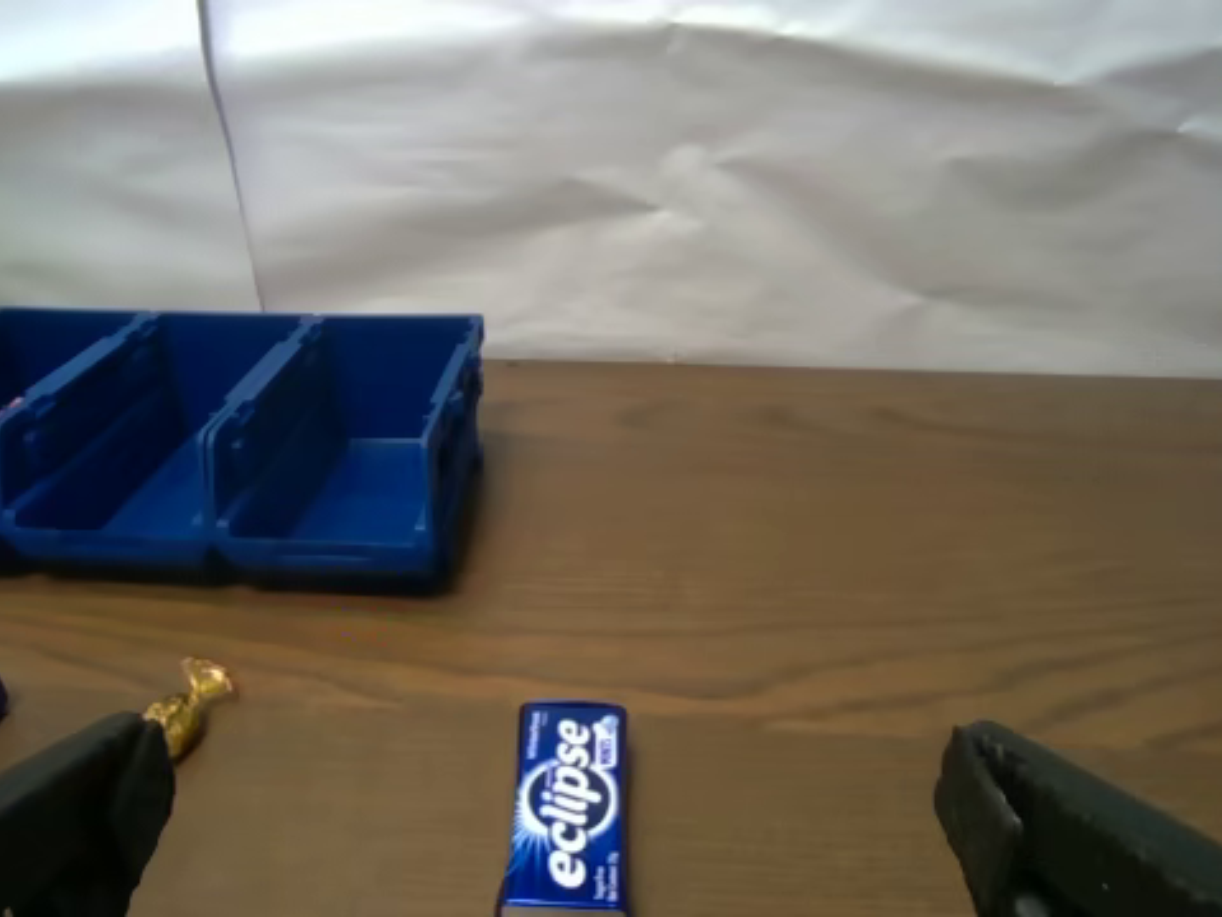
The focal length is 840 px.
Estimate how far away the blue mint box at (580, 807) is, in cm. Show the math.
Physical size ≈ 3.4 cm
Edges: (515, 807), (625, 807)
Size in pixels = 625 - 515 = 110 px
Depth = focal length * physical size / size in pixels = 840 * 3.4 / 110 = 26.0 cm
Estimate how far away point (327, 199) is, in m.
0.578
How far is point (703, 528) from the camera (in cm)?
43.6
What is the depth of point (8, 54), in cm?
54.9
